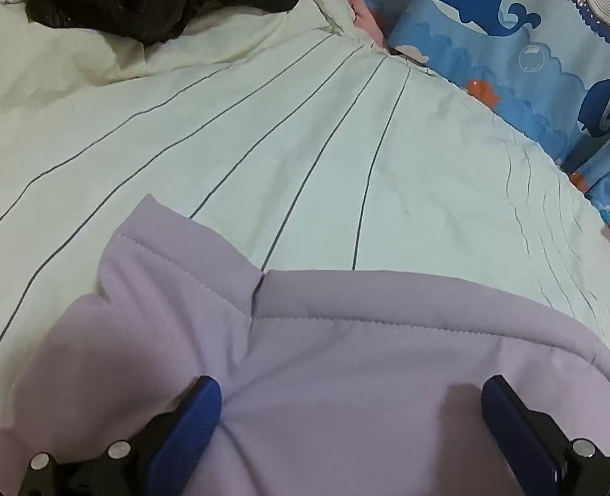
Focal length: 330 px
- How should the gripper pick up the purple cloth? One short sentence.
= Pinch the stitched edge gently and lift slowly so the sheet beneath doesn't come with it.
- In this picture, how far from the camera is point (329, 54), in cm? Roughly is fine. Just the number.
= 46
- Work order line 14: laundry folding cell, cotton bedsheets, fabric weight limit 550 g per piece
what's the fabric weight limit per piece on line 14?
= The limit is 550 g per piece.
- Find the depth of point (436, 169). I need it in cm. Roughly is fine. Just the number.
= 38
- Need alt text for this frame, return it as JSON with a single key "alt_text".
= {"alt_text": "Gripper view of light purple fabric with a stitched hem on a white sheet with dark stripes"}
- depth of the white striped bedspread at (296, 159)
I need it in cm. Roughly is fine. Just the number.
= 28
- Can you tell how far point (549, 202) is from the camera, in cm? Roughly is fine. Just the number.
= 49
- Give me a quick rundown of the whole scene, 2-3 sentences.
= A light purple piece of fabric with a stitched edge lies in the foreground, near the two gripper fingers. Behind it is a white sheet with thin dark stripes. A blue cloth with a whale print is at the upper right, and something black is at the upper left.
